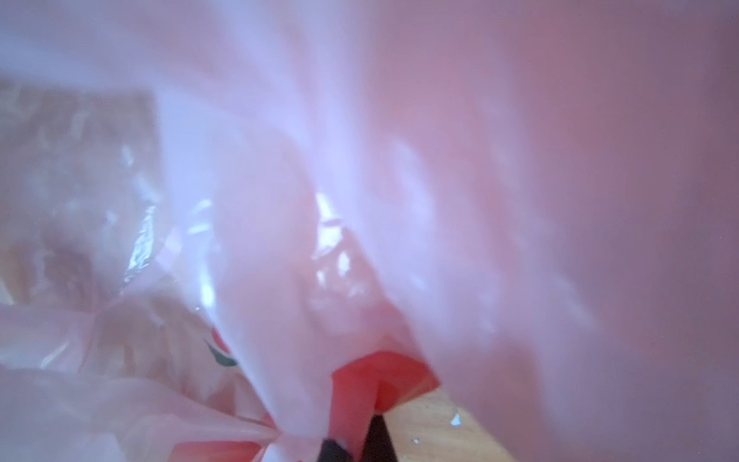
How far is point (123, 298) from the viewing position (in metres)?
0.14

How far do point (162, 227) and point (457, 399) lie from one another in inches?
5.68

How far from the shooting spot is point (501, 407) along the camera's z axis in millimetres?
124

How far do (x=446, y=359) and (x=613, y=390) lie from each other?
0.06m

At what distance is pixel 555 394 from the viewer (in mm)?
118

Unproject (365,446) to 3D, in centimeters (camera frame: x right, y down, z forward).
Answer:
(-0.1, 4.9, 6.9)

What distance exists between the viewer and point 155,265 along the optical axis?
0.13 meters

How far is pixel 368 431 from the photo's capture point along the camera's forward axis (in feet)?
0.24

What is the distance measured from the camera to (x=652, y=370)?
4.32 inches

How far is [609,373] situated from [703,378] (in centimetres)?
2.8

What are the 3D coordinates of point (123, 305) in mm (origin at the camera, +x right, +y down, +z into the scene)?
(-120, 34, 136)

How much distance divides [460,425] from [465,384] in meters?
0.02

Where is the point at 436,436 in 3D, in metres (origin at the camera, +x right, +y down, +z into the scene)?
(0.030, 0.087, 0.131)

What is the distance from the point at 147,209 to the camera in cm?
11.8

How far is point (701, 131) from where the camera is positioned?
0.10 metres

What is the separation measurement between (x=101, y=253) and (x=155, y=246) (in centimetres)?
3.3

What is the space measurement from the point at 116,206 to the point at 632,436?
0.23 m

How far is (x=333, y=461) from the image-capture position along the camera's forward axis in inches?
2.55
